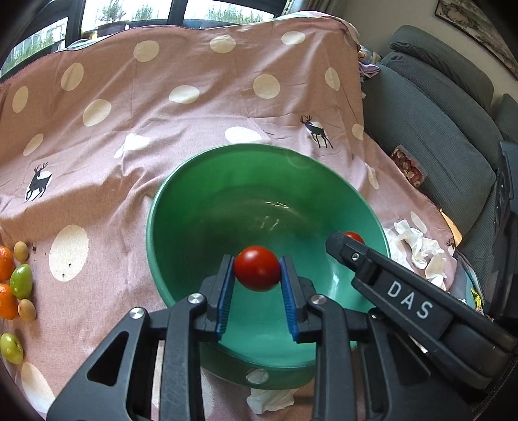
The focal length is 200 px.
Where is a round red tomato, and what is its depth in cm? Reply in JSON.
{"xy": [257, 272], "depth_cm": 10.2}
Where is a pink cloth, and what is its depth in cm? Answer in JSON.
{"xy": [162, 113], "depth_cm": 31.6}
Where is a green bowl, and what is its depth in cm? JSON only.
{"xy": [227, 201], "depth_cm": 22.4}
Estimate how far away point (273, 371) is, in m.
0.079
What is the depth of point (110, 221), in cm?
17.4
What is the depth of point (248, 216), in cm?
23.0
